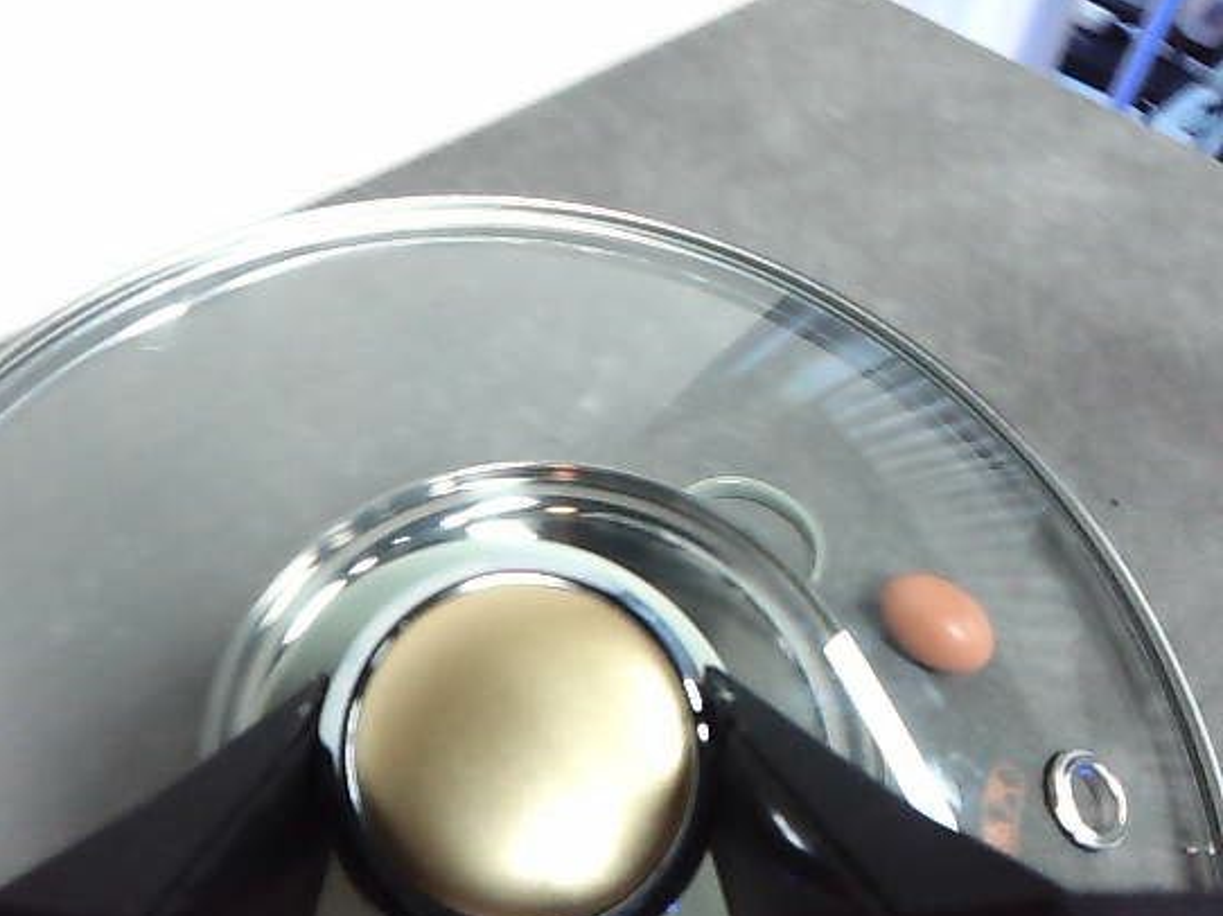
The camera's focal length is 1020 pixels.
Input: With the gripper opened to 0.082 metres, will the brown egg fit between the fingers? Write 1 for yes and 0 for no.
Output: 1
